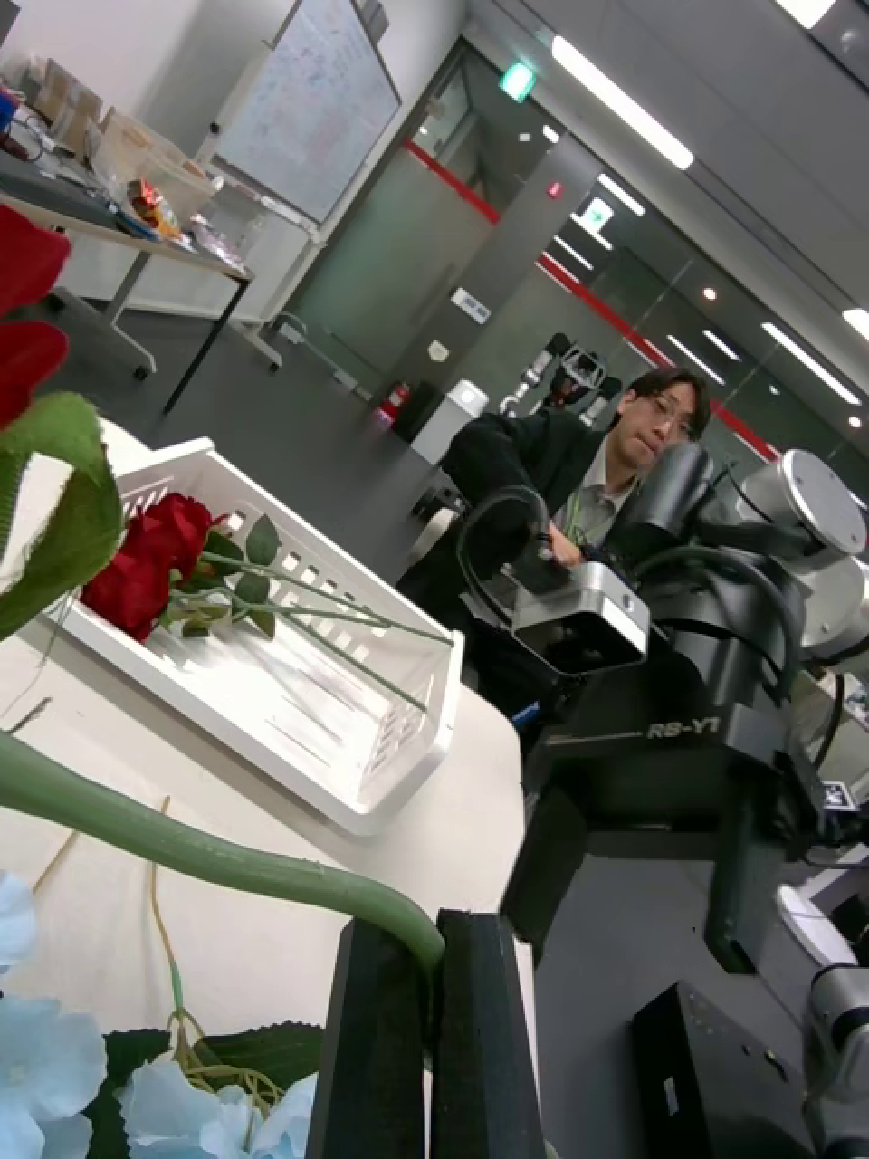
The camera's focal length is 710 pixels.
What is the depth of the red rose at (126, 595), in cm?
57.2
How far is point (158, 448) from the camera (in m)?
2.80
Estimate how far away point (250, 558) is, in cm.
71.9
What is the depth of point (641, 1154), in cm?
155.9
